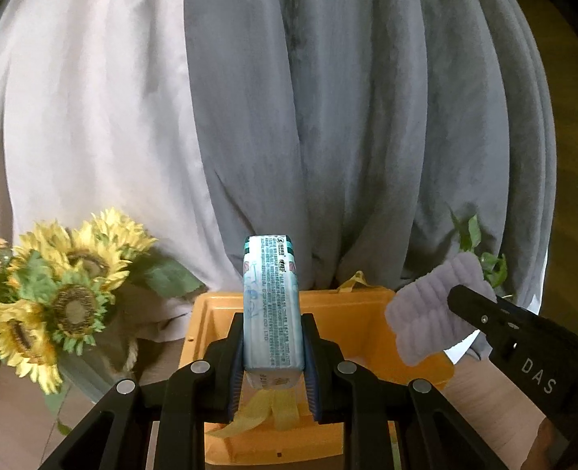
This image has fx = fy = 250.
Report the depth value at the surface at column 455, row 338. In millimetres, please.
roughly 134 millimetres

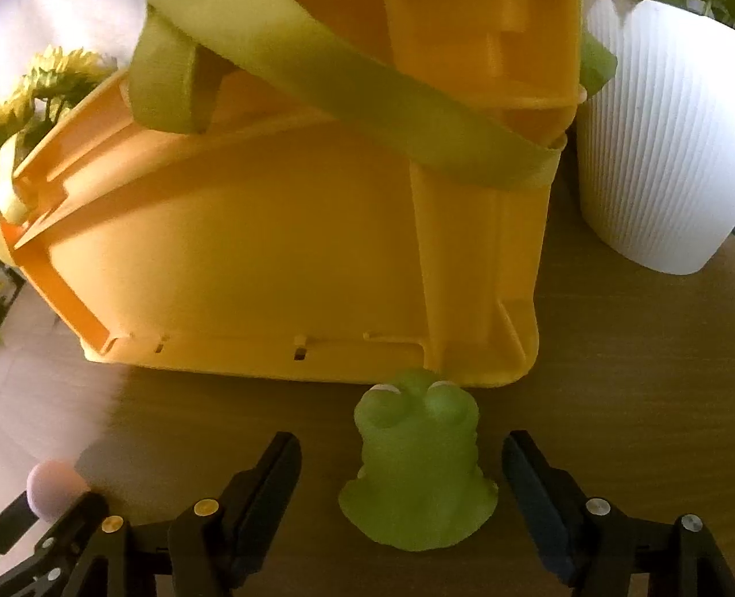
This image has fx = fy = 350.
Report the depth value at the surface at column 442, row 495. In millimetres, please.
roughly 92 millimetres

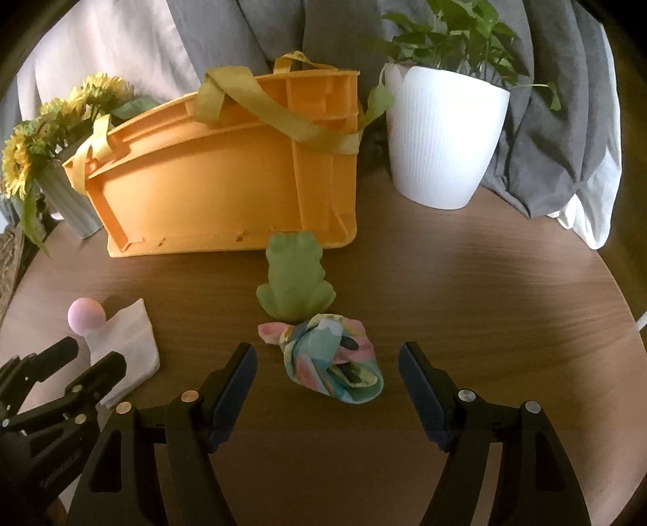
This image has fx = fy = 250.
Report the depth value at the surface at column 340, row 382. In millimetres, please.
roughly 111 millimetres

